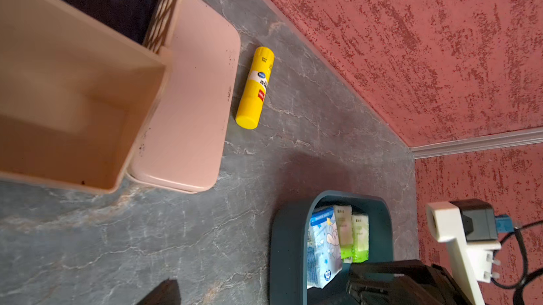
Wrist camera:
Query: Horizontal and vertical move so the jaws point at the yellow tube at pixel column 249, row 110?
[1] right 0.039 meters, up 0.027 meters
[2] left 0.039 meters, down 0.027 meters
[3] left 0.039 meters, up 0.027 meters
[4] right 0.039 meters, down 0.027 meters
Result: [3] left 0.039 meters, up 0.027 meters
Query: whats the distance gripper tips -> the pale blue pocket tissue pack
[1] 0.490 meters
[2] 0.162 meters
[3] 0.281 meters
Result: [2] 0.162 meters
Query: Along the approach axis only, how far from the fingertips to the yellow tube?
[1] 0.178 meters
[2] 0.255 meters
Result: [1] 0.178 meters
